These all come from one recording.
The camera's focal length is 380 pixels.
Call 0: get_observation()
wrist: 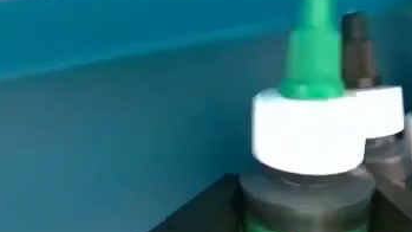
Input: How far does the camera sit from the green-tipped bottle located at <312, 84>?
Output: 3 inches
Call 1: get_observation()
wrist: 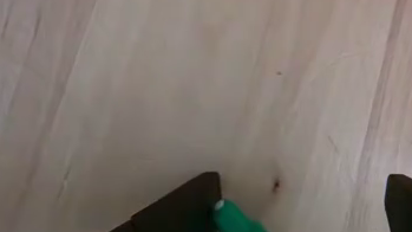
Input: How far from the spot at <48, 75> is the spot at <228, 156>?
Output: 2 inches
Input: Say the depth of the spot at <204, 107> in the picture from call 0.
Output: 5 inches
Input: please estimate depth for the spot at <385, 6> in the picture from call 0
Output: 5 inches
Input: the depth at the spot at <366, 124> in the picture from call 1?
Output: 5 inches
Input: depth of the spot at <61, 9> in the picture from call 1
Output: 4 inches
